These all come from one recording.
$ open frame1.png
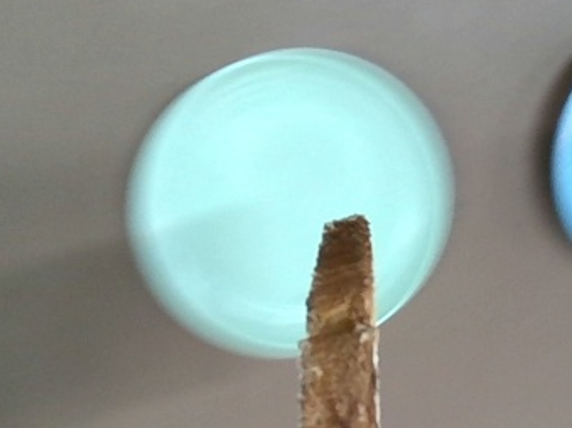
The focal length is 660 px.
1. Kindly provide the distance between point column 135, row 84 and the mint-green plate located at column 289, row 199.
Approx. 116 millimetres
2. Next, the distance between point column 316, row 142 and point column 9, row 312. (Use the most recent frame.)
Approx. 226 millimetres
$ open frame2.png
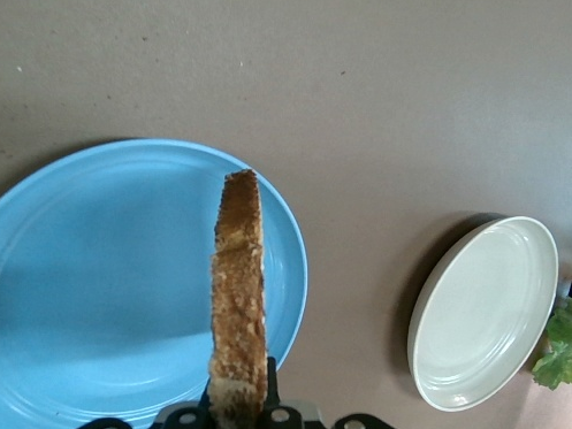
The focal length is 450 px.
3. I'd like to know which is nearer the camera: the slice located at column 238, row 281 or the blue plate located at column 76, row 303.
The slice
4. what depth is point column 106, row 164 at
Approx. 223 millimetres
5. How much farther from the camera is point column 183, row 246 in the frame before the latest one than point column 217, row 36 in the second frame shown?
187 millimetres
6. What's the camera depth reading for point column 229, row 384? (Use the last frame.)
Approx. 113 millimetres
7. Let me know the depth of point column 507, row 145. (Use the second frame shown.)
Approx. 405 millimetres
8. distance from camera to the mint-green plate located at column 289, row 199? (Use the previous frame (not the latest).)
Approx. 447 millimetres
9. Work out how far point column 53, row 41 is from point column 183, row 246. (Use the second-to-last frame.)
Approx. 140 millimetres
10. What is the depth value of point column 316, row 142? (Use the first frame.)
Approx. 440 millimetres
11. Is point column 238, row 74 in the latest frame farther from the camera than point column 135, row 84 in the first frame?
No
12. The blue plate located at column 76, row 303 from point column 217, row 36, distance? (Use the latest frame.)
Approx. 168 millimetres
